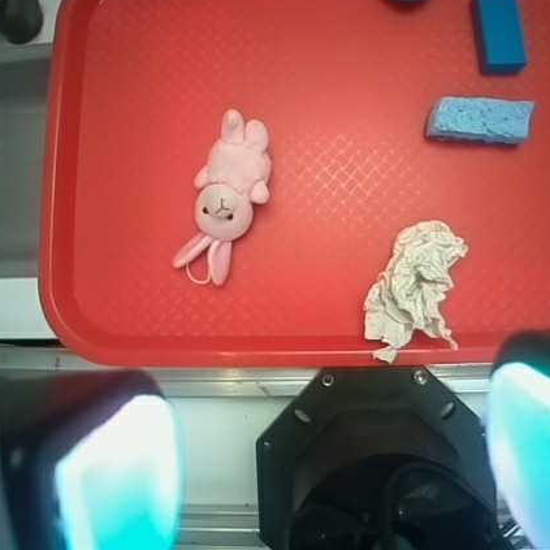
the on-screen vertical direction for getting the pink stuffed bunny at (230, 186) to the red tray at (73, 303) is down
Vertical direction of the pink stuffed bunny at (230, 186) from the crumpled white cloth at (416, 284) in the frame: up
direction to move the light blue sponge at (481, 120) to reach the red tray at (73, 303), left or right: left
The way the light blue sponge at (481, 120) must go, vertically in the frame, to land at the crumpled white cloth at (416, 284) is down.
If the red tray at (73, 303) were picked up and set down at the crumpled white cloth at (416, 284), it would have traveled across the image to the right.
Moving the blue block at (499, 31) over to the crumpled white cloth at (416, 284) requires a horizontal shift in the frame to the left.
compared to the pink stuffed bunny at (230, 186), the light blue sponge at (481, 120) is more to the right in this shot.
